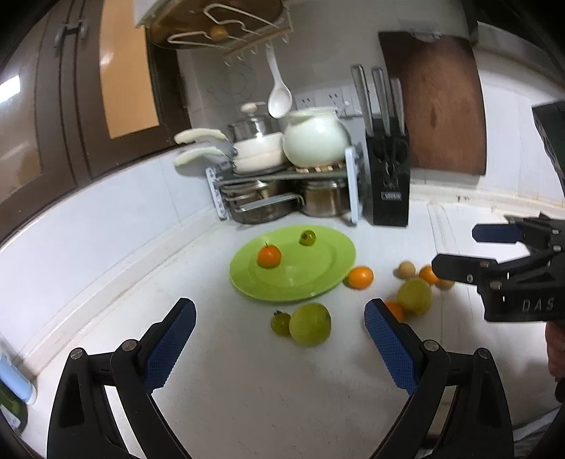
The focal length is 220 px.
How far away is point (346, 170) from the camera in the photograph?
0.409 m

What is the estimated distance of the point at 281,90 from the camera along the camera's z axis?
46.8 cm

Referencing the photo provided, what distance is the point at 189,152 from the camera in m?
0.483

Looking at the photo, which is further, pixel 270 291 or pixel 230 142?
pixel 230 142

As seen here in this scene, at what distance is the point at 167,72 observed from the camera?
0.464 m

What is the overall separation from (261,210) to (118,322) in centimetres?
42.7

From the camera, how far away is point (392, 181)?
39.0 cm

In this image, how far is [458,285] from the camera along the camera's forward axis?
0.793 ft

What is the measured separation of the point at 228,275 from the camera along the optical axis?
1.296ft

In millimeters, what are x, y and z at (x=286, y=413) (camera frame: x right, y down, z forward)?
(7, 171, 163)

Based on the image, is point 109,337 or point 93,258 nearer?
point 109,337

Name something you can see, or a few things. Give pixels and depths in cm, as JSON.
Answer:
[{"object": "tiny green tomato-like fruit", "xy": [280, 323], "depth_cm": 24.8}]

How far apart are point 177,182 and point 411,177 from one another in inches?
25.47

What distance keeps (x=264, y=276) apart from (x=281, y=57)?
633 mm

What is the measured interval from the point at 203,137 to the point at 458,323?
2.055 ft

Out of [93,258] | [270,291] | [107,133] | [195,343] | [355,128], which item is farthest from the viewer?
[355,128]

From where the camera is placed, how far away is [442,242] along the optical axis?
341mm

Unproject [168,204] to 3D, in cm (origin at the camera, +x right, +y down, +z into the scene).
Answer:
(-29.1, -9.0, 50.8)
